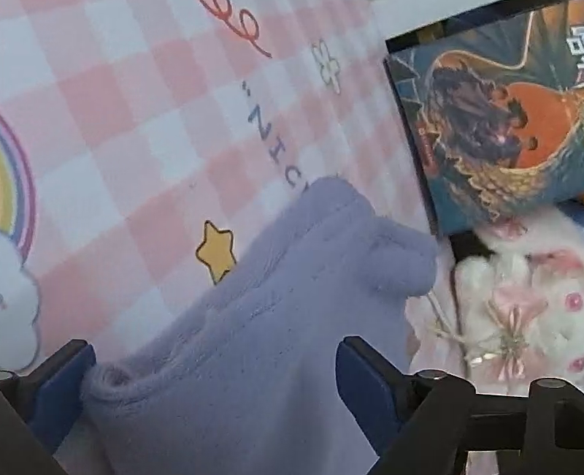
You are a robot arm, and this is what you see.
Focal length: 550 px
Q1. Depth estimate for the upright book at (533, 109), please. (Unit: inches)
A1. 16.9

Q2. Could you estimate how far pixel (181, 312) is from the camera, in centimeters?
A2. 19.6

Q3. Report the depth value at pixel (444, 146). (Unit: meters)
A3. 0.455

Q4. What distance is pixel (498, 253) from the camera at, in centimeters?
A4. 48.5

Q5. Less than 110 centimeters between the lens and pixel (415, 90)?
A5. Yes

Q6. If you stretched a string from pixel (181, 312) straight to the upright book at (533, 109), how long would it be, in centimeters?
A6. 36.9

